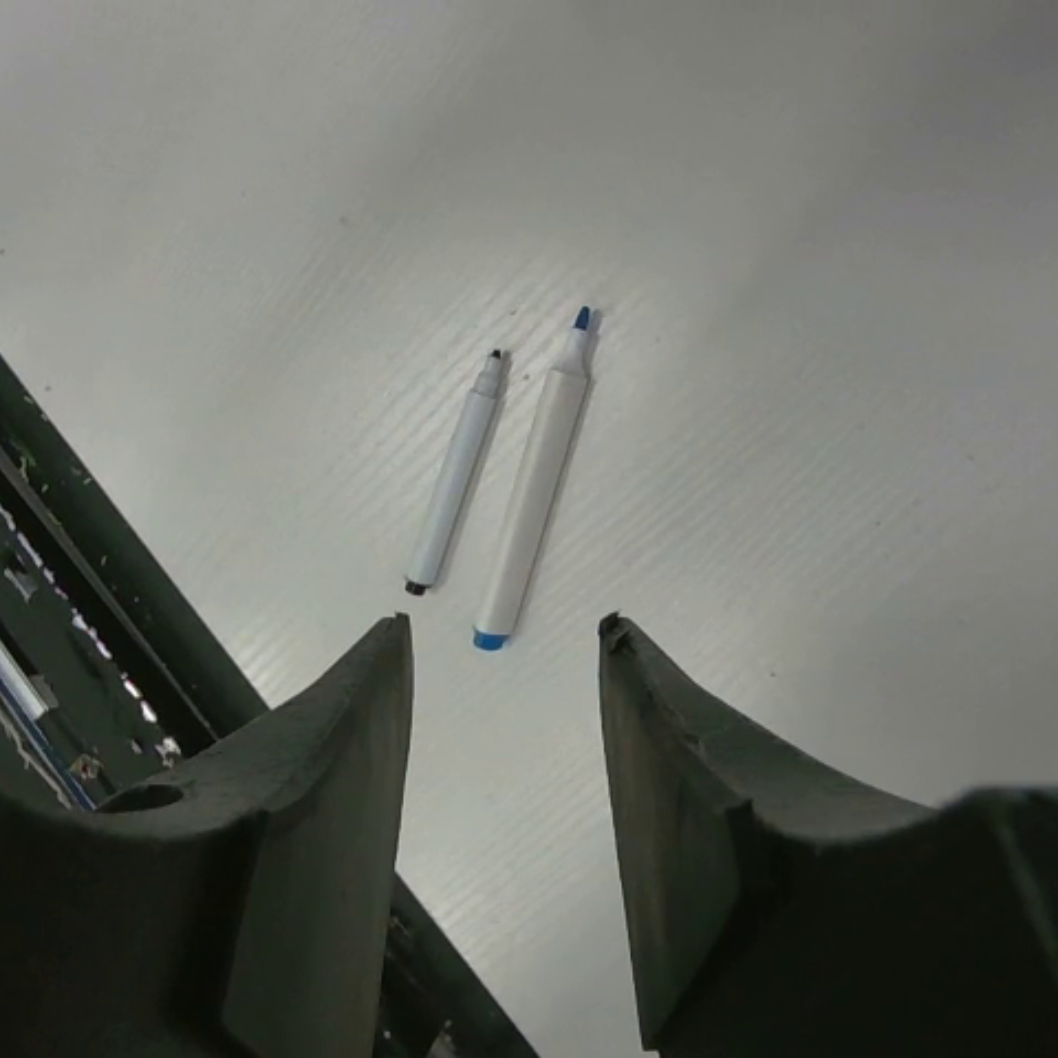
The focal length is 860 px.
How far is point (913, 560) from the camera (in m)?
0.234
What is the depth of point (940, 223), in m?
0.222
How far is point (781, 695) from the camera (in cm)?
25.2
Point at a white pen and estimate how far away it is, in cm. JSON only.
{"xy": [567, 380], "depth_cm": 25.9}
